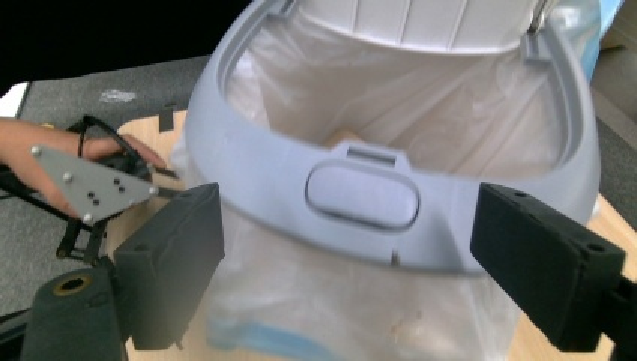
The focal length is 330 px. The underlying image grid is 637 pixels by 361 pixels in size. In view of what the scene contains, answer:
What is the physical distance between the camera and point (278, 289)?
15.3cm

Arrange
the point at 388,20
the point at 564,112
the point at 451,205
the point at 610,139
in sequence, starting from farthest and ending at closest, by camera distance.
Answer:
the point at 610,139 > the point at 388,20 > the point at 564,112 > the point at 451,205

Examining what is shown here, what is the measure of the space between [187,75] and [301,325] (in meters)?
1.599

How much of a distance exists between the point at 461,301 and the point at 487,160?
0.162 meters

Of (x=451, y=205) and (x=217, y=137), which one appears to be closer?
(x=451, y=205)

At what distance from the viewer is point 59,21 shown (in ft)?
3.573

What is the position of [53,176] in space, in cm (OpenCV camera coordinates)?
(-20.7, -0.3, 25.3)

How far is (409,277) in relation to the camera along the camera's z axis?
0.122 meters

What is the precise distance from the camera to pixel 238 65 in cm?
18.3

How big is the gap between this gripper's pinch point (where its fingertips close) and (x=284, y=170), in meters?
0.028

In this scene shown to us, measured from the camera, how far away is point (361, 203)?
0.388 ft

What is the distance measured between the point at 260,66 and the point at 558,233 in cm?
18.1

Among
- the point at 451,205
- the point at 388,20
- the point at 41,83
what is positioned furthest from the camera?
the point at 41,83

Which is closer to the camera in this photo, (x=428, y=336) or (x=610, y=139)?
(x=428, y=336)

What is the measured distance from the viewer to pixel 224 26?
4.209 ft

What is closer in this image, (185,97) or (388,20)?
(388,20)

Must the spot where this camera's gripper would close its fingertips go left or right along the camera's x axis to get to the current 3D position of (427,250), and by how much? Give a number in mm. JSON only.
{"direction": "right", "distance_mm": 29}

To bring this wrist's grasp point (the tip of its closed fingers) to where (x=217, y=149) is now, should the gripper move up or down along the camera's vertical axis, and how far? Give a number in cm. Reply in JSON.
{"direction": "up", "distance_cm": 1.9}

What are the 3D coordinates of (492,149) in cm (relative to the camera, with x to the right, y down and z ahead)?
(12.9, -2.3, 24.2)

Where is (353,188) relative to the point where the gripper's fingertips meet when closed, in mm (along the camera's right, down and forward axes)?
(4, -3, 9)

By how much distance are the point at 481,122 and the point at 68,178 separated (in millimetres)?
324

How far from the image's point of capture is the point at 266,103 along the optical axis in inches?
8.88

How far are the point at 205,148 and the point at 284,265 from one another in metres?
0.061

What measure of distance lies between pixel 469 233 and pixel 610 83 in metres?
1.949

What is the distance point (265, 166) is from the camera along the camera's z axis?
0.420 feet

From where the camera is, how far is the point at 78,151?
304 millimetres

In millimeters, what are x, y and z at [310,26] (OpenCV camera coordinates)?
(-5, -106, 224)
